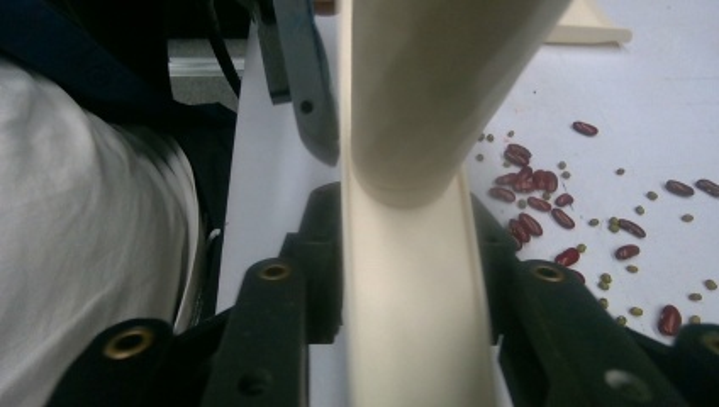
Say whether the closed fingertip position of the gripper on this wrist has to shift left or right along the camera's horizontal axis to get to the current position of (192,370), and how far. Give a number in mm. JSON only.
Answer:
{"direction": "left", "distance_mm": 38}

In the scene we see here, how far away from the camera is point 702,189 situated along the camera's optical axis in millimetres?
238

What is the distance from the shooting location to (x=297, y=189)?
21.9 centimetres

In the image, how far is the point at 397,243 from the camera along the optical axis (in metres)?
0.081

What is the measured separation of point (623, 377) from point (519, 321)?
0.061ft

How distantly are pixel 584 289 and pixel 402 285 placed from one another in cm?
3.3

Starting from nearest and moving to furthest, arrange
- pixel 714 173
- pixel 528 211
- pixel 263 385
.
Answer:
1. pixel 263 385
2. pixel 528 211
3. pixel 714 173

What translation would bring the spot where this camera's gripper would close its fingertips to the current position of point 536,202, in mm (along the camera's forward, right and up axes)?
(108, 98, 7)

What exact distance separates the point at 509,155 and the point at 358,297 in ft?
0.655

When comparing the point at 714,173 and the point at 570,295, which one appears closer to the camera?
the point at 570,295

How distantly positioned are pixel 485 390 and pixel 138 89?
0.266 m

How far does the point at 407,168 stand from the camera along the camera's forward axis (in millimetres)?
81

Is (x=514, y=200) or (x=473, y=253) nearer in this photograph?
(x=473, y=253)

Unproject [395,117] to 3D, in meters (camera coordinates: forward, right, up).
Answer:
(0.070, 0.007, 0.016)

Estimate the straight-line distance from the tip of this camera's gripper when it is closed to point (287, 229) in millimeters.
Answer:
103

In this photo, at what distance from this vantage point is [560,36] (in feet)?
1.022

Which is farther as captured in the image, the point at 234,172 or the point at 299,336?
the point at 234,172

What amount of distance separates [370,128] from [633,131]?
27.6 cm

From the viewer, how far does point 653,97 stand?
0.289m

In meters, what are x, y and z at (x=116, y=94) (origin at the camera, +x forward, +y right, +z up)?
(0.231, -0.153, 0.069)

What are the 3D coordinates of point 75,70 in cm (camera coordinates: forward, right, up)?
(20.9, -16.2, 7.6)

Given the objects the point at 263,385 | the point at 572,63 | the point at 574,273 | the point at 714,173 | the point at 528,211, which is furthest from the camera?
the point at 572,63

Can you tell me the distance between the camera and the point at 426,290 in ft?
0.246

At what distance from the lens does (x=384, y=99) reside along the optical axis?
0.068 m

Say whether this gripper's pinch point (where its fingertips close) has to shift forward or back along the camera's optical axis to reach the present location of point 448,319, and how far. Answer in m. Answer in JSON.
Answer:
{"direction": "back", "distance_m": 0.040}

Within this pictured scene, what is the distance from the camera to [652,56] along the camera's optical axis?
321 millimetres

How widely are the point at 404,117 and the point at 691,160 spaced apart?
289mm
